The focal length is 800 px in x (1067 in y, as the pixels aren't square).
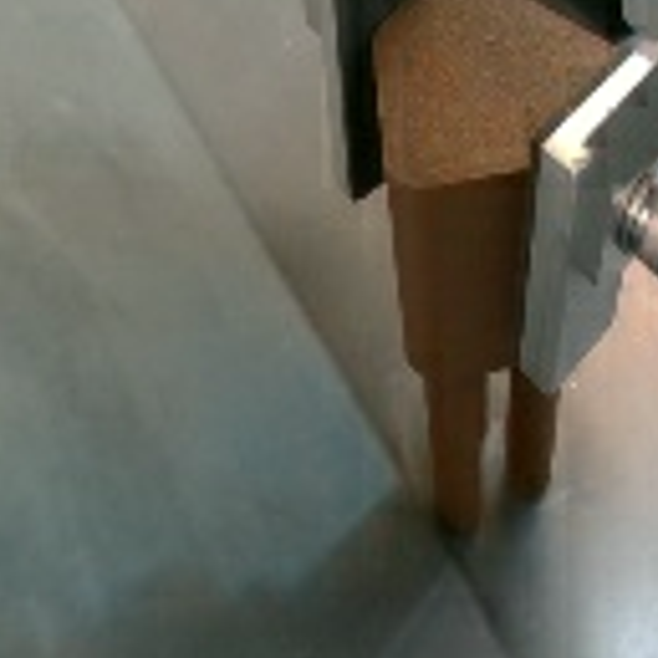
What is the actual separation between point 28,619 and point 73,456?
0.099 feet

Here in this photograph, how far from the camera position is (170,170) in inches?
9.60

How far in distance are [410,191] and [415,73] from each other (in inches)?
0.74

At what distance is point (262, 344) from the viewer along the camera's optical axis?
0.678 ft

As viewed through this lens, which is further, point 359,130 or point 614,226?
point 359,130

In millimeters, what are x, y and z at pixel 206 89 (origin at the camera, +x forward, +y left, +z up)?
(300, 43, 65)

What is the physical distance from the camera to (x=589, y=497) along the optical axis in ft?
0.652

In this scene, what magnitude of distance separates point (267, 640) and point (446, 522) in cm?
7.0

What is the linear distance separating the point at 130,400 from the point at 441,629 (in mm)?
74

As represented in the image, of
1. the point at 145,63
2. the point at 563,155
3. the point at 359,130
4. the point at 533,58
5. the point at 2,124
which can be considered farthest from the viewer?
the point at 145,63

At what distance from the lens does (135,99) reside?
26.4cm

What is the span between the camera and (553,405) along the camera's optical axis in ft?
0.578

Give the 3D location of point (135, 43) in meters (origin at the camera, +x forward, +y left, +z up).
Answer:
(0.294, 0.067, 0.075)

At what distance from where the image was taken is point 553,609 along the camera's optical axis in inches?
7.37

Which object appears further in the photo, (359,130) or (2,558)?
(359,130)

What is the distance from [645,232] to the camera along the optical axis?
0.355 feet

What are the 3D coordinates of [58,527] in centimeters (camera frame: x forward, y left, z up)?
(13.7, 4.4, -2.5)

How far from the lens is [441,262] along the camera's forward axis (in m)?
0.127

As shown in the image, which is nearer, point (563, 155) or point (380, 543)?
point (563, 155)

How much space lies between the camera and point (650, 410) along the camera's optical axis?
20.7 centimetres

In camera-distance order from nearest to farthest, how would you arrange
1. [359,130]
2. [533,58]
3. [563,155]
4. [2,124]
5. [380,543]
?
[563,155]
[533,58]
[359,130]
[380,543]
[2,124]

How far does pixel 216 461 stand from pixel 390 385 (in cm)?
7.2

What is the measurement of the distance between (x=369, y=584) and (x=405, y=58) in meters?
0.081
